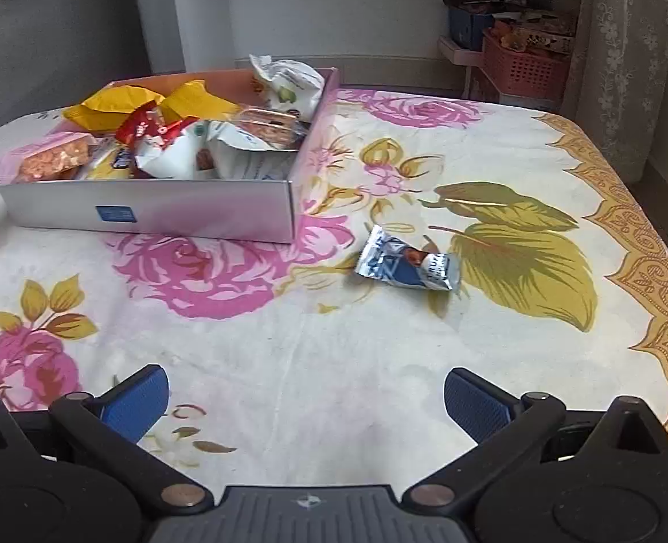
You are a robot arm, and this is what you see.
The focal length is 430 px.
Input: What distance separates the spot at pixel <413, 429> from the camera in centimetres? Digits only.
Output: 18
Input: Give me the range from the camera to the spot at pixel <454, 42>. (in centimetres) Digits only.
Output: 106
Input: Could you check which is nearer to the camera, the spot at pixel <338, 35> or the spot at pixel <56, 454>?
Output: spot at pixel <56, 454>
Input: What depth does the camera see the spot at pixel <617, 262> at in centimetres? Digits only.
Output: 26
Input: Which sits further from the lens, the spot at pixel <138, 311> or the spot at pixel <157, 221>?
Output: spot at pixel <157, 221>
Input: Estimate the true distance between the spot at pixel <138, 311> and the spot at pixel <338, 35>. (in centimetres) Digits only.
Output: 118
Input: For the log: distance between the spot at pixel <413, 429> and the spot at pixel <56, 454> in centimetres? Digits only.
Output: 15
